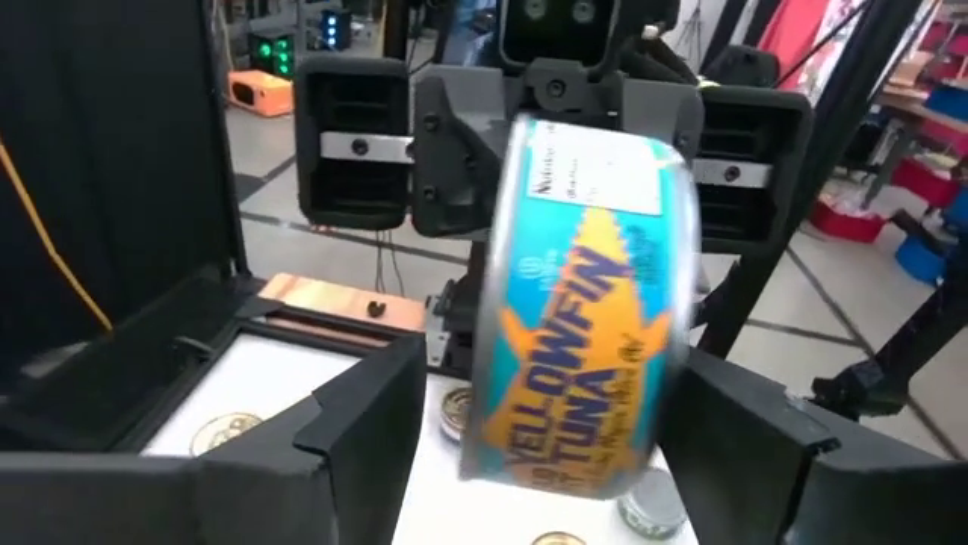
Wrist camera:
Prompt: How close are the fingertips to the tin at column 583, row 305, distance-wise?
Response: ~0.037 m

